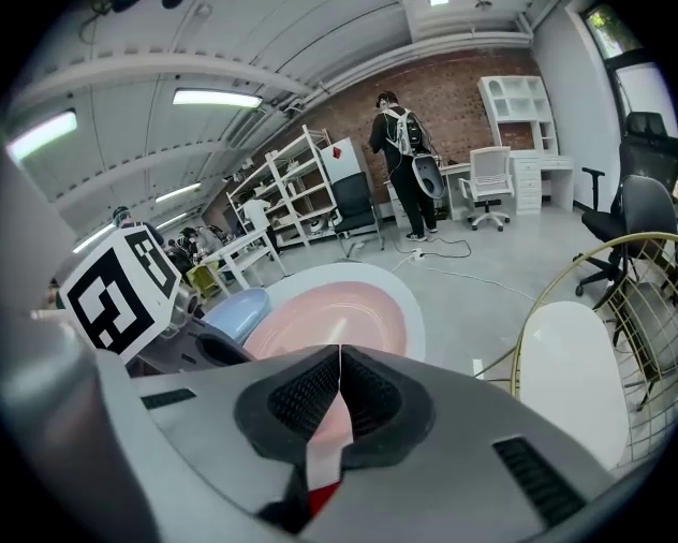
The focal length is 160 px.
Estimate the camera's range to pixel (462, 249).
4 feet
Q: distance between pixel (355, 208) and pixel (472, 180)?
5 feet
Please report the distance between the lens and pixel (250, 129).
7 feet
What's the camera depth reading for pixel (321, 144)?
8 feet
